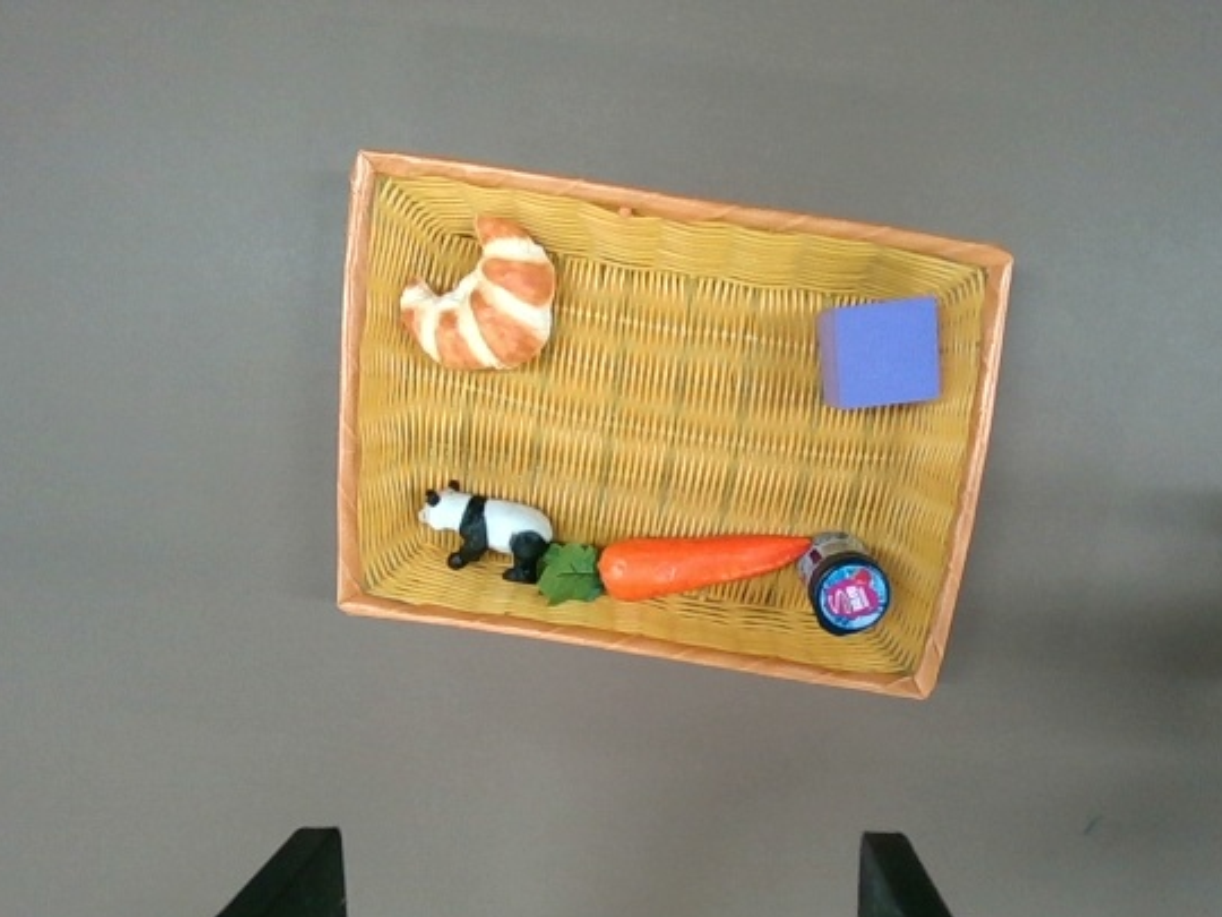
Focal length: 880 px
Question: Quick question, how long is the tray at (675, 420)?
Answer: 39.7cm

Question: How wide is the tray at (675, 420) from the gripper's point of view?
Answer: 27.7cm

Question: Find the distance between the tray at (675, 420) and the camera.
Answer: 59.8cm

